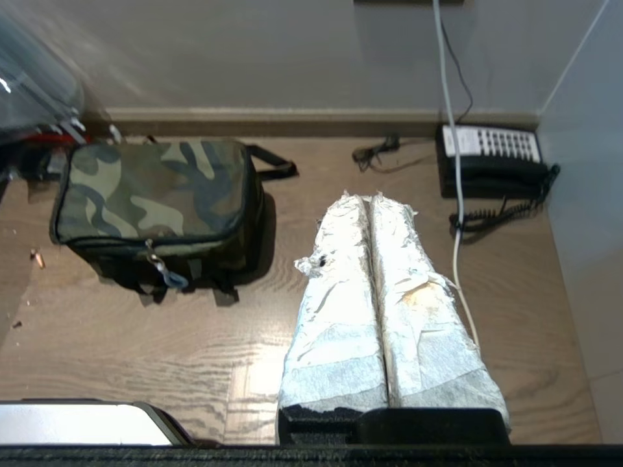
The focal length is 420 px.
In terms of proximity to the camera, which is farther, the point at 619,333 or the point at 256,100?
the point at 256,100

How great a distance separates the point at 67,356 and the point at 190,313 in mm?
223

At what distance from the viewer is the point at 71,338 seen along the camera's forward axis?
0.773 m

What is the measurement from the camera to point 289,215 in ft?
2.842

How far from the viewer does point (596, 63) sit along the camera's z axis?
663 mm

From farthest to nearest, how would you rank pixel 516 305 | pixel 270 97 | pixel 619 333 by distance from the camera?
1. pixel 270 97
2. pixel 516 305
3. pixel 619 333

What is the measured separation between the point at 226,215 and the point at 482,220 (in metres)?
0.502

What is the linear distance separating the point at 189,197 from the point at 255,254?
0.170 metres

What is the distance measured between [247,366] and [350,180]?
1.403 feet

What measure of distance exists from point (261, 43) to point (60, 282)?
0.591m

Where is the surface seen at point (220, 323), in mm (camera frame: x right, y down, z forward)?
(-165, 164, 769)

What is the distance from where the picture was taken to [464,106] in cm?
85.3

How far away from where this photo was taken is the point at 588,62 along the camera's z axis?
2.244ft

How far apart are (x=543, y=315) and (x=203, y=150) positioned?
0.672m

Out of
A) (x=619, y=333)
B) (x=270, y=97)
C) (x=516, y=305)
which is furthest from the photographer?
(x=270, y=97)

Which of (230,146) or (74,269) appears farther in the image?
(74,269)

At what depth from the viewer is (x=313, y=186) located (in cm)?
89.5

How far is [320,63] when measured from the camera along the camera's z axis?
783 mm

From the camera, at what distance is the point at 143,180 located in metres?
0.713

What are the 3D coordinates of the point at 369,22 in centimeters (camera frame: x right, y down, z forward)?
(9.8, -35.5, 69.8)

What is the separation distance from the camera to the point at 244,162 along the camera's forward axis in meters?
0.720

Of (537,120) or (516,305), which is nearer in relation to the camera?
(516,305)

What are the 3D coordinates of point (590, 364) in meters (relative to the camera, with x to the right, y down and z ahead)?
(0.466, 0.219, 0.673)
